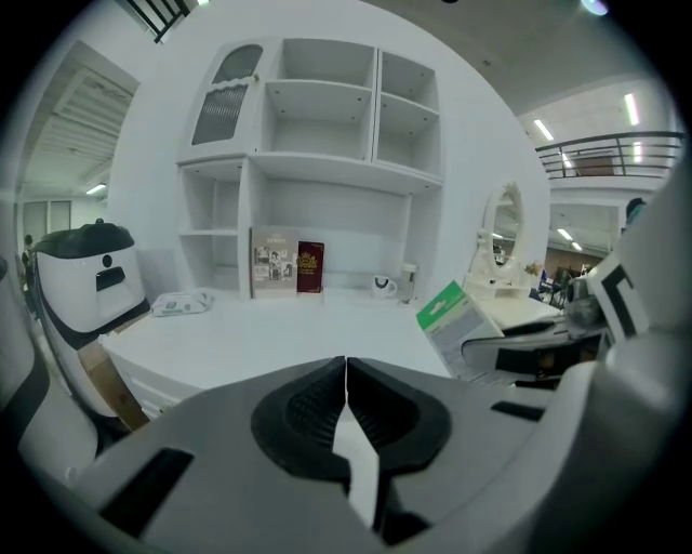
Is point x=291, y=200 located more distant from the camera compared to the box at pixel x=454, y=324? Reply YES or NO.
Answer:
YES
Is point x=242, y=335 located more distant from the camera compared to point x=409, y=337? Reply YES or NO.
Answer:
NO
Is point x=336, y=331 located more distant from the camera compared to point x=210, y=273? Reply YES or NO.
Answer:
NO
Is point x=372, y=194 located more distant from the camera compared to point x=327, y=316? Reply YES or NO.
Answer:
YES
need distance the box at pixel x=454, y=324 to point x=336, y=331
Answer:
34.2 centimeters
